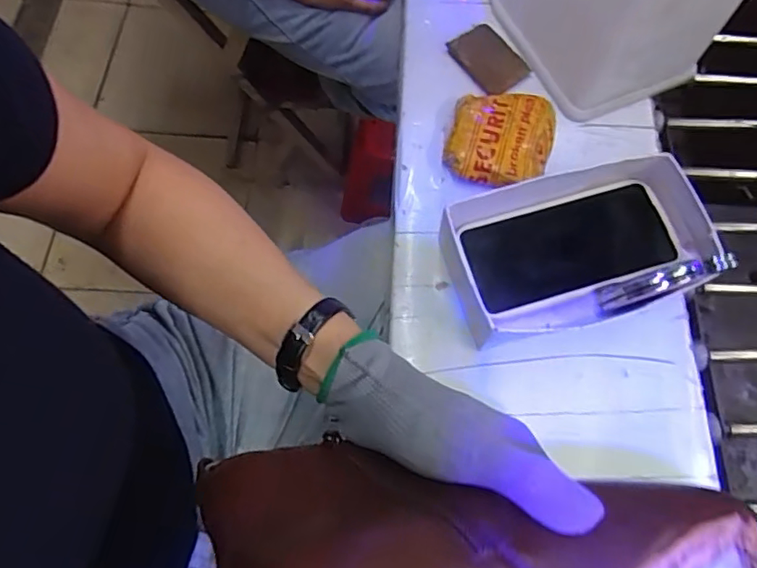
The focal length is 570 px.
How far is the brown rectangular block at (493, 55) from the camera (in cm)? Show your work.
Edges: (461, 33), (513, 88)
Physical span ≈ 7.2 cm
Span in pixels = √((513 - 461)² + (88 - 33)²) = 76 px
Distance = focal length × physical span / span in pixels = 570 × 7.2 / 76 = 54.0 cm
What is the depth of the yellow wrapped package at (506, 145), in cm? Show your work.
Edges: (445, 141), (554, 141)
Physical span ≈ 9.4 cm
Span in pixels = 554 - 445 = 109 px
Distance = focal length × physical span / span in pixels = 570 × 9.4 / 109 = 49.2 cm
